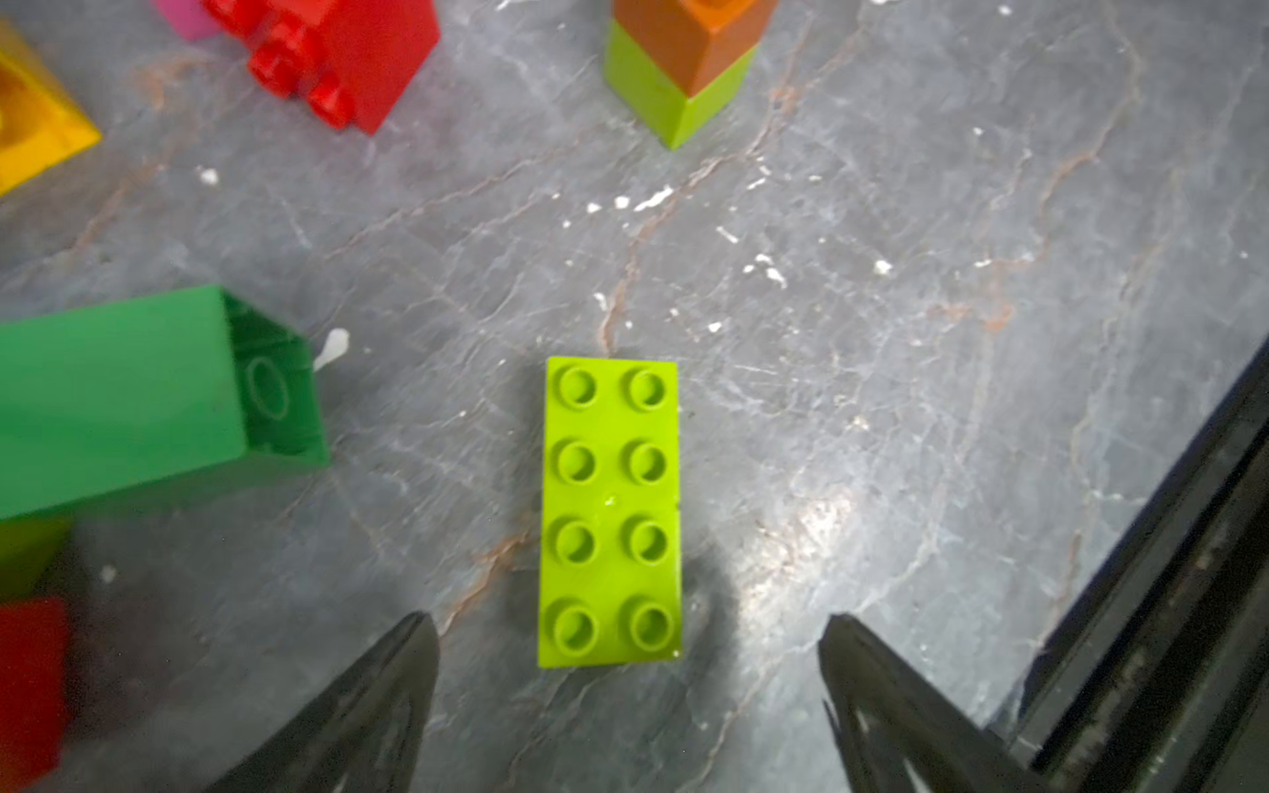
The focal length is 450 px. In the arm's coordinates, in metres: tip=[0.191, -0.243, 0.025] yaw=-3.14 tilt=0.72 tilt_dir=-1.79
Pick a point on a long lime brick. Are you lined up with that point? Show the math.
Long lime brick: at (610, 511)
Where the gripper would land if it went straight down: (631, 650)
Offset right in the picture ~ -0.005 m
Offset up in the picture ~ 0.027 m
Picture right, in the arm's axes = (cos(yaw), sin(yaw)) = (cos(-3.14), sin(-3.14)) = (-1.000, -0.002)
Picture up, in the arm's axes = (-sin(yaw), cos(yaw)) = (0.002, -1.000)
Move = offset right * picture right + offset up * picture up = -0.005 * (-1.000, -0.002) + 0.027 * (0.002, -1.000) = (0.005, -0.027) m
Goal = tip + move = (0.191, -0.243) + (0.005, -0.027) = (0.196, -0.270) m
Length of the move = sqrt(0.005**2 + (-0.027)**2) = 0.027 m
Lined up (within 0.02 m)? 0.027 >= 0.02, so no
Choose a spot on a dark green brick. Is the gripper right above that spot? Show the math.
Dark green brick: at (138, 398)
Where the gripper would land if it went straight down: (631, 650)
Offset right in the picture ~ -0.090 m
Offset up in the picture ~ 0.046 m
Picture right, in the arm's axes = (cos(yaw), sin(yaw)) = (cos(-3.14), sin(-3.14)) = (-1.000, -0.002)
Picture up, in the arm's axes = (-sin(yaw), cos(yaw)) = (0.002, -1.000)
Move = offset right * picture right + offset up * picture up = -0.090 * (-1.000, -0.002) + 0.046 * (0.002, -1.000) = (0.090, -0.046) m
Goal = tip + move = (0.191, -0.243) + (0.090, -0.046) = (0.281, -0.289) m
Length of the move = sqrt(0.090**2 + (-0.046)**2) = 0.101 m
Lined up (within 0.02 m)? 0.101 >= 0.02, so no
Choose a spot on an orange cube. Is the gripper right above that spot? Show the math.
Orange cube: at (693, 26)
Where the gripper would land if it went straight down: (631, 650)
Offset right in the picture ~ 0.012 m
Offset up in the picture ~ 0.133 m
Picture right, in the arm's axes = (cos(yaw), sin(yaw)) = (cos(-3.14), sin(-3.14)) = (-1.000, -0.002)
Picture up, in the arm's axes = (-sin(yaw), cos(yaw)) = (0.002, -1.000)
Move = offset right * picture right + offset up * picture up = 0.012 * (-1.000, -0.002) + 0.133 * (0.002, -1.000) = (-0.012, -0.133) m
Goal = tip + move = (0.191, -0.243) + (-0.012, -0.133) = (0.179, -0.376) m
Length of the move = sqrt((-0.012)**2 + (-0.133)**2) = 0.134 m
Lined up (within 0.02 m)? 0.134 >= 0.02, so no
